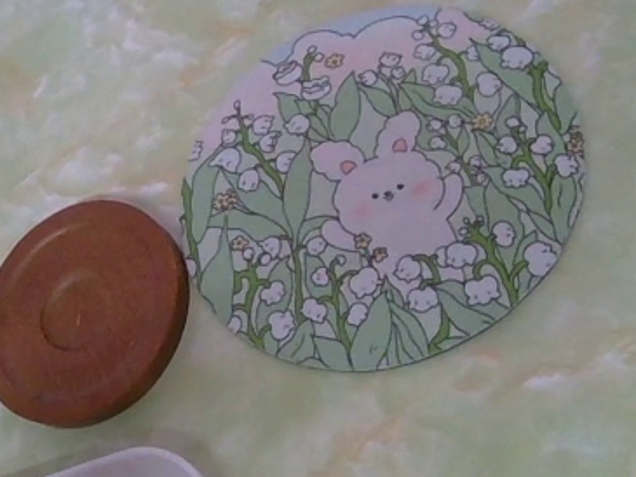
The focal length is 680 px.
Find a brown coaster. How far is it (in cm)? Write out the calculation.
Location: (84, 319)
Endpoints: (19, 413), (149, 217)
Apparent size = √((149 - 19)² + (413 - 217)²) = 235 px
True size ≈ 10.6 cm
Distance from the camera = focal length × true size / apparent size = 680 × 10.6 / 235 = 30.7 cm
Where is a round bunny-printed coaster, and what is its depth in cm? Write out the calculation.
Location: (385, 183)
Endpoints: (197, 282), (568, 96)
Apparent size = √((568 - 197)² + (282 - 96)²) = 415 px
True size ≈ 17.9 cm
Distance from the camera = focal length × true size / apparent size = 680 × 17.9 / 415 = 29.3 cm
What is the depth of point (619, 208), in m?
0.259
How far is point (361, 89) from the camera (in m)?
0.320
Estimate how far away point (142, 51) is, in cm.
38.6
